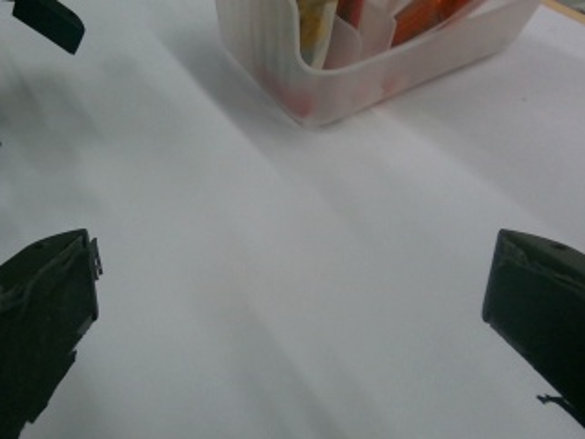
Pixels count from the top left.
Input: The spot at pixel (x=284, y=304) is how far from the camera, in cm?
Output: 19.7
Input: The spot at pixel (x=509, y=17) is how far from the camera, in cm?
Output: 29.4
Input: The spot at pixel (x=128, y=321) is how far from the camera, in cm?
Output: 18.7
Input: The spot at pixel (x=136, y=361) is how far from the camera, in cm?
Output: 17.6
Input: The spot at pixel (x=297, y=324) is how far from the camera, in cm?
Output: 19.2
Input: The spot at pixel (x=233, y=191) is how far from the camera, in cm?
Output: 23.6
